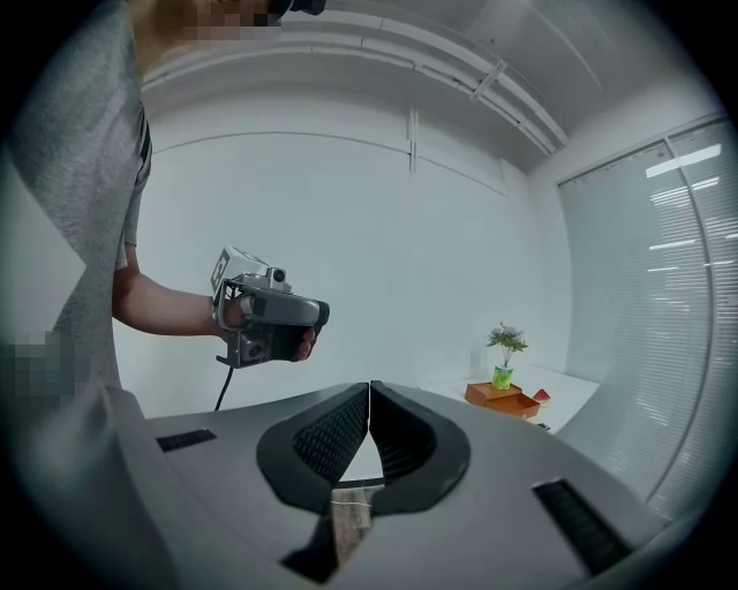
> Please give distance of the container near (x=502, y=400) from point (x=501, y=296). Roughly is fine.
71 cm
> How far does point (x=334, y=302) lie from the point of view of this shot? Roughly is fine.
80 cm
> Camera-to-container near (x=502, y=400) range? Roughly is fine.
60 cm
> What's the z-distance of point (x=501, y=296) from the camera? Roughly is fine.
104 cm
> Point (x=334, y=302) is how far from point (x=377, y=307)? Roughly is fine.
21 cm
